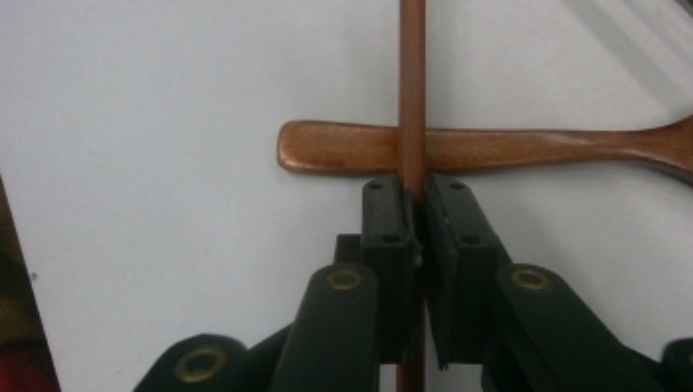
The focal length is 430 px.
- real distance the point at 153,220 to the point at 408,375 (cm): 8.6
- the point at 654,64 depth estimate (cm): 13.7
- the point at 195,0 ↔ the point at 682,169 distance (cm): 16.7
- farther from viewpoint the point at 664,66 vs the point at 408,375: point at 664,66
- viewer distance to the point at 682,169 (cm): 11.4
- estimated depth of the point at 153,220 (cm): 12.9
